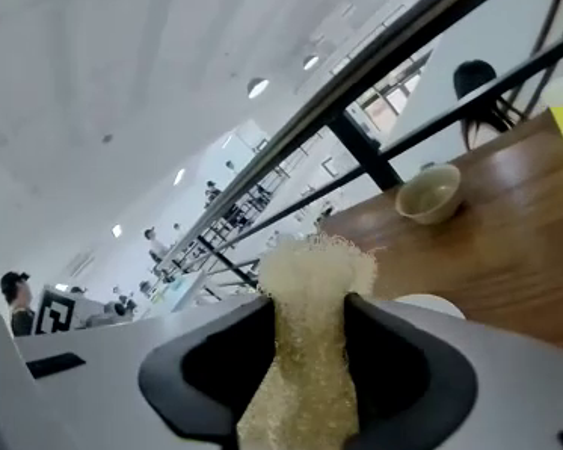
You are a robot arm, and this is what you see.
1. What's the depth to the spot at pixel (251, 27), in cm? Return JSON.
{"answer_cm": 356.9}
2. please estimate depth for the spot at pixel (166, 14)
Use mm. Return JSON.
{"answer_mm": 2296}
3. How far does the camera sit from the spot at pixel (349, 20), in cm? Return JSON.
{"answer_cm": 405.2}
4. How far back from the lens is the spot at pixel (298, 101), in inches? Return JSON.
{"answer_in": 219.3}
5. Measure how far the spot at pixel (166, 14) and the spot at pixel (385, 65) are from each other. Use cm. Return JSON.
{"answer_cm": 378.6}
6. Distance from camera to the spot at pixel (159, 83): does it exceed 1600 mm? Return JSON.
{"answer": true}
